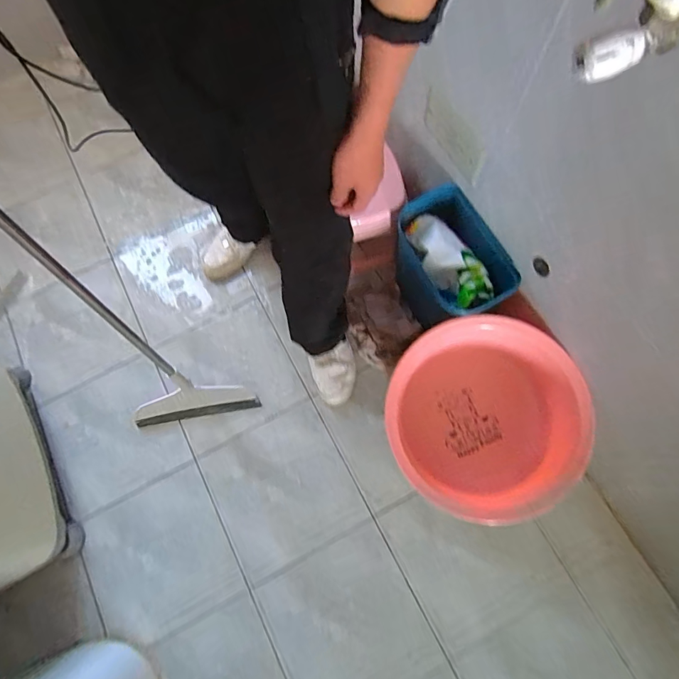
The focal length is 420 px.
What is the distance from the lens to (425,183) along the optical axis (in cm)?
88.9

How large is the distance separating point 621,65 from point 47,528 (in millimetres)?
1105

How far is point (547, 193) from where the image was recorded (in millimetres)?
634

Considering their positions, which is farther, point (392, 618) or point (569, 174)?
point (392, 618)

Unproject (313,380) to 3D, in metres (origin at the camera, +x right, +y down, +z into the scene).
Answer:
(-0.061, 0.098, 1.008)

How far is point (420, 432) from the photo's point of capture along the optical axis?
0.886 metres

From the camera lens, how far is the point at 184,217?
1168 mm

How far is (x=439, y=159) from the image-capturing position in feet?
2.790

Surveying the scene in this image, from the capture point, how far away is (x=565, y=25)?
0.492m

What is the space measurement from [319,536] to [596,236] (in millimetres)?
762

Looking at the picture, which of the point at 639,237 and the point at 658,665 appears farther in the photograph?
the point at 658,665

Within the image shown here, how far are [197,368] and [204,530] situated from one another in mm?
361

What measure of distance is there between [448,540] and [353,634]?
268 millimetres

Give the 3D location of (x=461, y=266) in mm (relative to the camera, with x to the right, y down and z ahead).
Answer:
(242, -145, 848)

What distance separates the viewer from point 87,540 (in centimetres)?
91.4

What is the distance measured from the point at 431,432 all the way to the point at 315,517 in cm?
31.3

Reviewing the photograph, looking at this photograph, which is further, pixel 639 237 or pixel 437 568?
pixel 437 568

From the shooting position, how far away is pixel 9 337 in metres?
1.063

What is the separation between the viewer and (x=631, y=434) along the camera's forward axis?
0.721m

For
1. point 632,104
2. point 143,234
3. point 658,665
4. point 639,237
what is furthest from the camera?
point 143,234

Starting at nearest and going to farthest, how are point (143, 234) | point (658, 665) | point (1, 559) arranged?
point (1, 559) < point (658, 665) < point (143, 234)

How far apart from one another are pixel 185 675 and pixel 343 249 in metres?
0.879

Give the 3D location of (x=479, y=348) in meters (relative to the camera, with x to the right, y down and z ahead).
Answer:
(0.286, 0.017, 0.870)
